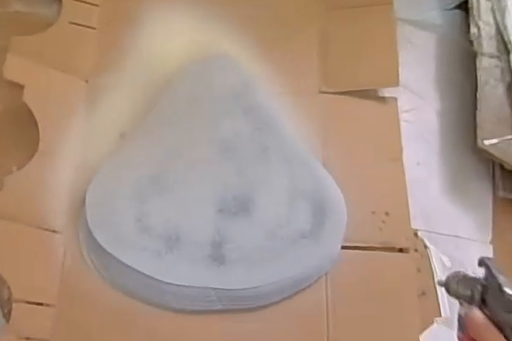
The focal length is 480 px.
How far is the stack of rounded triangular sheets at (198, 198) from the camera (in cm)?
66.4
